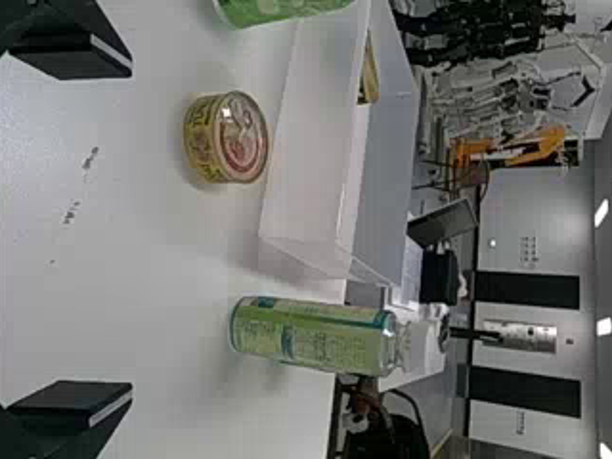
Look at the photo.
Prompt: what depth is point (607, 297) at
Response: Approximately 652.2cm

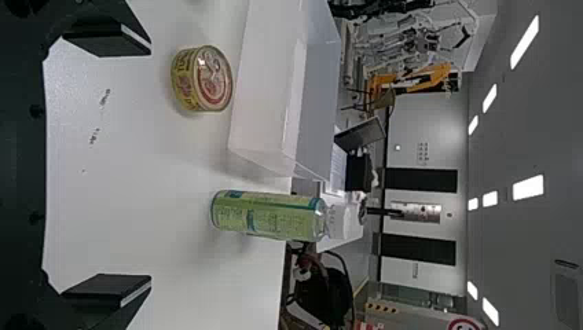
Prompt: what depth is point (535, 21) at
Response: Approximately 437.7cm

